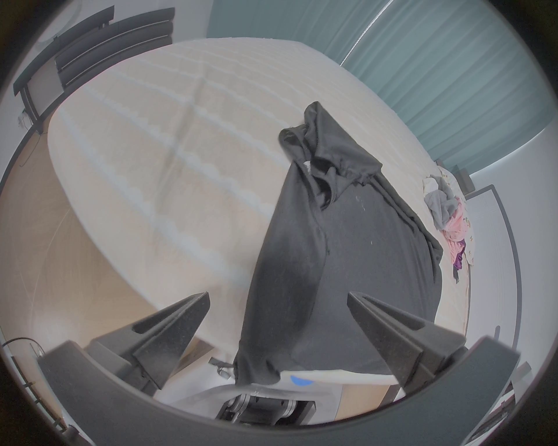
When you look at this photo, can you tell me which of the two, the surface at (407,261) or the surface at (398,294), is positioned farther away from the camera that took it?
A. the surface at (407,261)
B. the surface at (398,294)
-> A.
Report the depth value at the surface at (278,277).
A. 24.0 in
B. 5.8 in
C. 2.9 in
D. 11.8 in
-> B.
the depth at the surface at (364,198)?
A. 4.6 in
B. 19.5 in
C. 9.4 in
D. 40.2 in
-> C.
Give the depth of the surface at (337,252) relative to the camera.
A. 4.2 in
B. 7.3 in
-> B.
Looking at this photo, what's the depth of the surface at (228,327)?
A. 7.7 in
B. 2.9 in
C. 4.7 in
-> C.
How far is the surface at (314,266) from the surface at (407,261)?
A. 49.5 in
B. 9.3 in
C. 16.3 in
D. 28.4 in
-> B.
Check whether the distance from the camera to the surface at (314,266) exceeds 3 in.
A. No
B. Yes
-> B.
